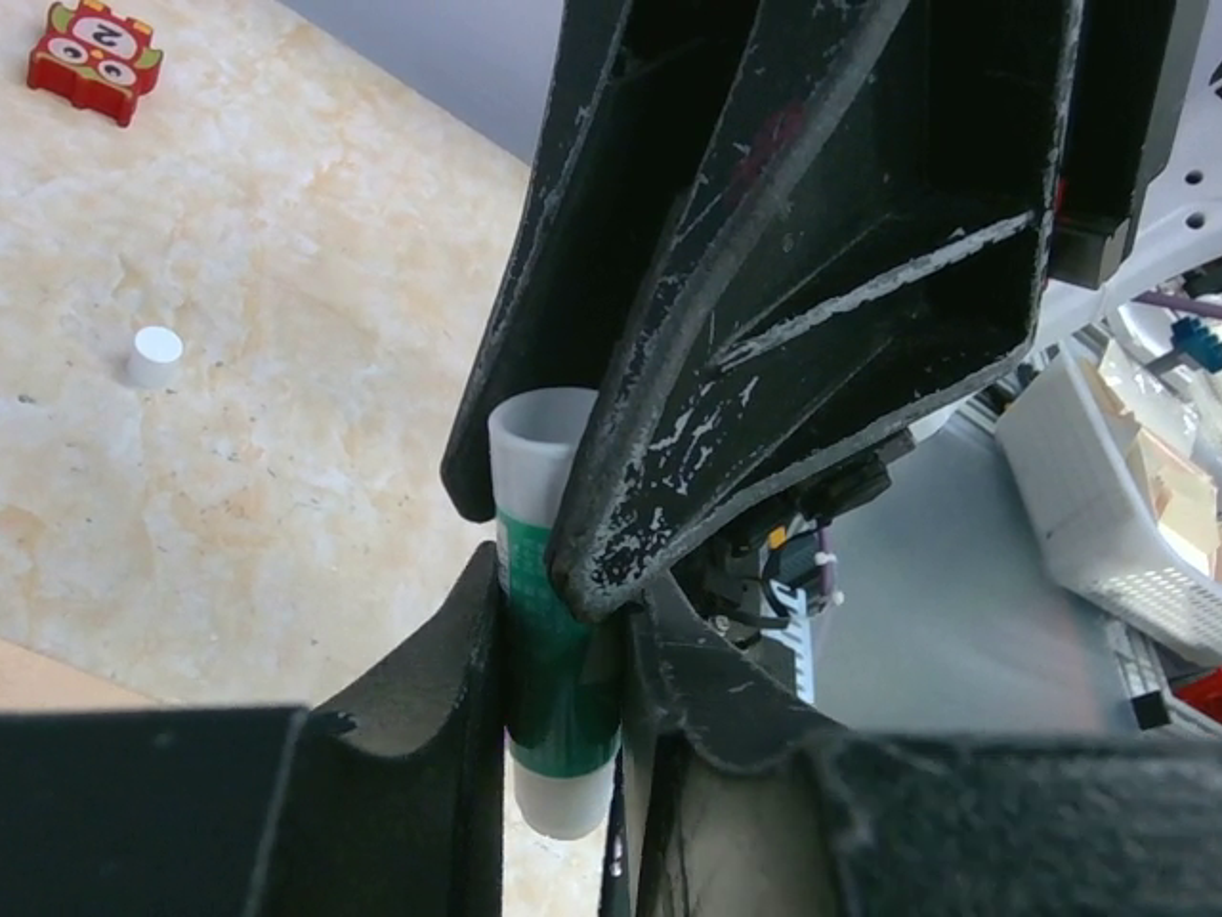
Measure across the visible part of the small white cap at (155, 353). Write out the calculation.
True span ~ 2.7 cm
Opposite edges: (147, 387), (162, 328)
Span in the image = sqrt((162 - 147)**2 + (387 - 328)**2) = 61 px
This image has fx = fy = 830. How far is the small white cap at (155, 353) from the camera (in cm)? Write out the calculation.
Depth = focal length * true span / span in the image = 830 * 2.7 / 61 = 36.7 cm
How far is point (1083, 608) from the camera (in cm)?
75.9
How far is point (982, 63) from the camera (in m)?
0.100
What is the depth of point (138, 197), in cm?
42.0
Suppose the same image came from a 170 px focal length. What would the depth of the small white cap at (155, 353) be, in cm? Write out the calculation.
Depth = focal length * true span / span in the image = 170 * 2.7 / 61 = 7.5 cm
